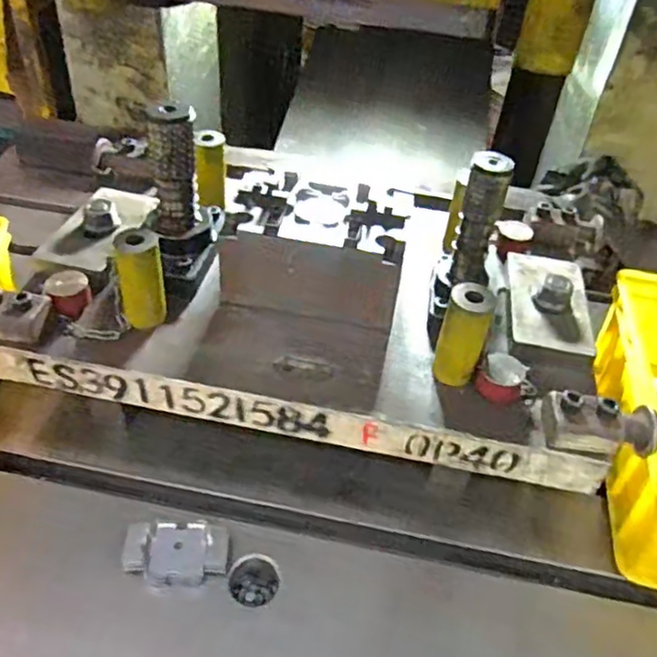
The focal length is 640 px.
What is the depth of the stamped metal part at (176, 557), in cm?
57.9
